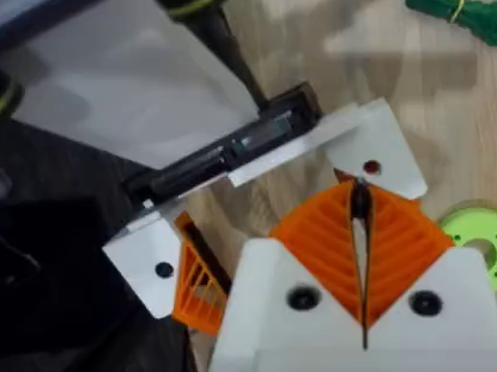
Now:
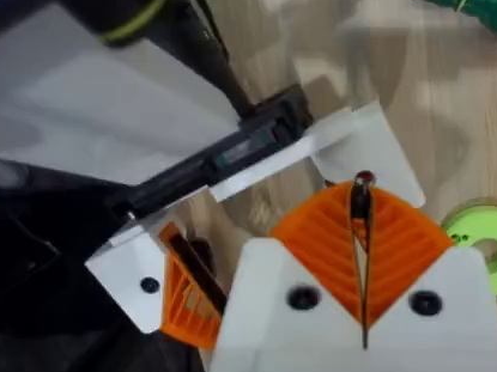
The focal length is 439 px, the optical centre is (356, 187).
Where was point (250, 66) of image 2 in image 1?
[254, 71]
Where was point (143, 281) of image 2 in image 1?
[158, 266]
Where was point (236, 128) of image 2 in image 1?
[256, 117]
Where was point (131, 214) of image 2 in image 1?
[147, 202]
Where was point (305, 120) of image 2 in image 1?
[318, 111]
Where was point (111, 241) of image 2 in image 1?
[129, 226]
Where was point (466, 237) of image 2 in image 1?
[459, 237]
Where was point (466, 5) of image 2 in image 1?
[459, 16]
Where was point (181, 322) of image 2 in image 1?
[191, 309]
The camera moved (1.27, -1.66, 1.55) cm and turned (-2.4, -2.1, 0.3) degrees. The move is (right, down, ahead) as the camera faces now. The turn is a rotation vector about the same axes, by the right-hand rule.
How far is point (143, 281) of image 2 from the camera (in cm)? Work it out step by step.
Match in image 1: (158, 266)
Lens distortion: small
Corrected for the turn = (158, 266) rotated by (2.4, 2.1, -0.3) degrees = (179, 247)
Parallax in x = 179 - 143 = 36 px
Pixels from centre = 179 - 356 = -177 px
Depth = (focal length × move right - pixels from centre × move ahead) / parallax = (439 × 1.27 - (-177) × 1.55) / 36 = (557.53 - (-274.35)) / 36 = 831.88 / 36 = 23.1 cm
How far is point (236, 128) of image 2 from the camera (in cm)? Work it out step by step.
Match in image 1: (256, 117)
Lens distortion: small
Corrected for the turn = (256, 117) rotated by (2.4, 2.1, -0.3) degrees = (272, 99)
Parallax in x = 272 - 236 = 36 px
Pixels from centre = 272 - 356 = -84 px
Depth = (focal length × move right - pixels from centre × move ahead) / parallax = (439 × 1.27 - (-84) × 1.55) / 36 = (557.53 - (-130.2)) / 36 = 687.73 / 36 = 19.1 cm
